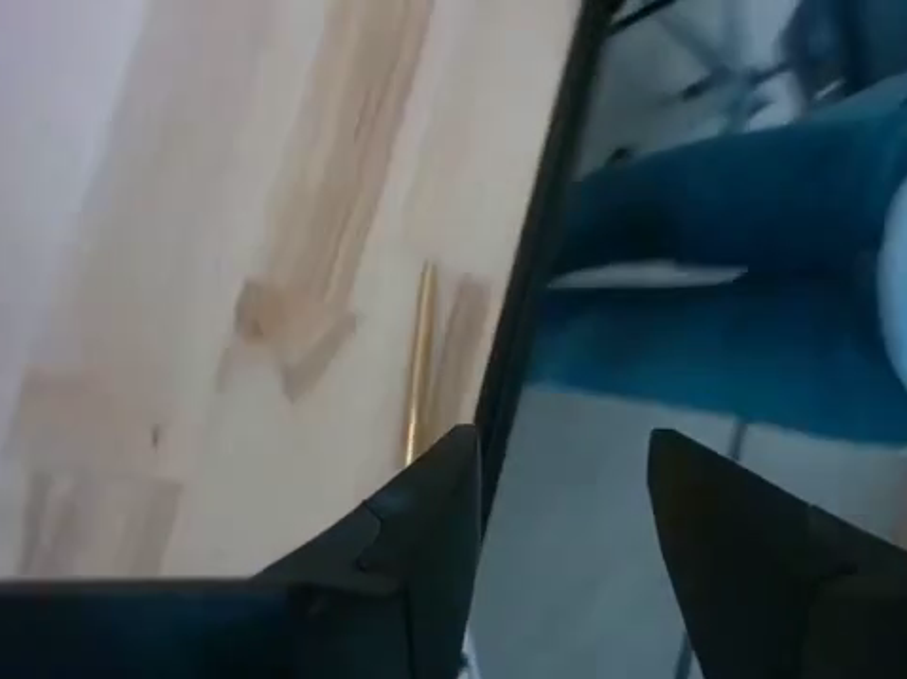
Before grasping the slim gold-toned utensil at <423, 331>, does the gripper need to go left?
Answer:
yes
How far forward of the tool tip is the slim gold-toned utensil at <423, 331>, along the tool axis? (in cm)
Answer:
12.0 cm
